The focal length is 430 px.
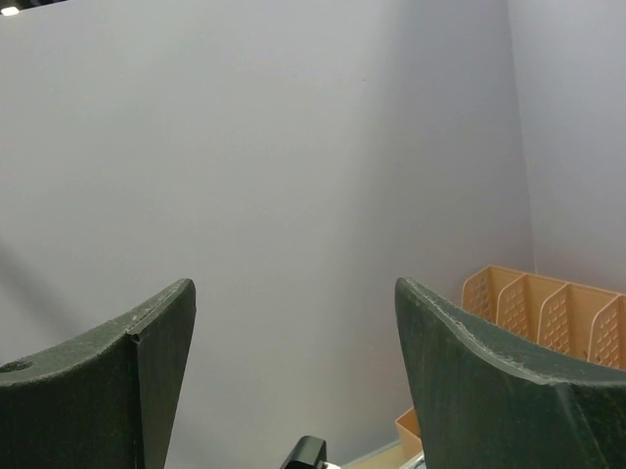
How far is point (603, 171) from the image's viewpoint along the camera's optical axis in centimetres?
70.2

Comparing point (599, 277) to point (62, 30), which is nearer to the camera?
point (62, 30)

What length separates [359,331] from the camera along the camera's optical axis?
0.836m

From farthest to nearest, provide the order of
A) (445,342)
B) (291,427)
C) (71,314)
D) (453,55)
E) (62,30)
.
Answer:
1. (291,427)
2. (453,55)
3. (71,314)
4. (62,30)
5. (445,342)

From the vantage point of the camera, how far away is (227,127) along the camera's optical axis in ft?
2.240

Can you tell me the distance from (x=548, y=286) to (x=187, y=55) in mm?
732

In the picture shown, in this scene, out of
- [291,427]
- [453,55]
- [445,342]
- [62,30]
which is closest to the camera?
[445,342]

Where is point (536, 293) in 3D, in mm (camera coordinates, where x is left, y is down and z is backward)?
(-418, 111, -804)

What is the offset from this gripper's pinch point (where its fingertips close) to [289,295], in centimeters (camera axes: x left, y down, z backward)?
(3.8, 9.4, -62.6)

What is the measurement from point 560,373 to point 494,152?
2.780ft

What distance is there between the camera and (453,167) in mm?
816

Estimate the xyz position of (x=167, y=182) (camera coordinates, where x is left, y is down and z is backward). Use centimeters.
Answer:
(23.3, -8.4, -67.4)

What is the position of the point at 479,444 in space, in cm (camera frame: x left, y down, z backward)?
(-3.2, 4.0, -8.1)

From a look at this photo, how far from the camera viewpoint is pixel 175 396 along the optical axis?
12.3 cm

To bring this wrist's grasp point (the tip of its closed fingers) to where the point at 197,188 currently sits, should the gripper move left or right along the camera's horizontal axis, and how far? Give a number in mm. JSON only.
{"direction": "left", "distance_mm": 183}

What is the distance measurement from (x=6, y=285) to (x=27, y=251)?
0.210 feet

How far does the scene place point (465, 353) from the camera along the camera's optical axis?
3.44 inches

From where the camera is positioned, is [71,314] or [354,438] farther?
[354,438]

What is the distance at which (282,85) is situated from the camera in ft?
2.274

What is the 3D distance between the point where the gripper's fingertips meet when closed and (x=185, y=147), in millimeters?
579

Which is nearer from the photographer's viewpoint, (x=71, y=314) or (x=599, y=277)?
(x=71, y=314)

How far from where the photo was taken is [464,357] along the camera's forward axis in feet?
0.290

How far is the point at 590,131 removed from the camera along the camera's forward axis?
0.702 m

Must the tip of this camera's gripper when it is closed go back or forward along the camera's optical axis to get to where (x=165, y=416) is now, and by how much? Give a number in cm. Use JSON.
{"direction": "back", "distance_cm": 3.6}

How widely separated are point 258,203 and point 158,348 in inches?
24.58

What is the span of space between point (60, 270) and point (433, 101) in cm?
69.5

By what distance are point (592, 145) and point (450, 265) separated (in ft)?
1.041
